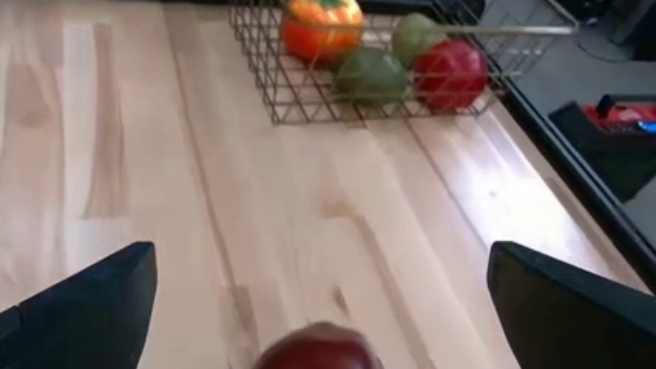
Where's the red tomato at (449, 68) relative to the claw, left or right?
Right, no doubt.
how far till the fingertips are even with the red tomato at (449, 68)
399mm forward.
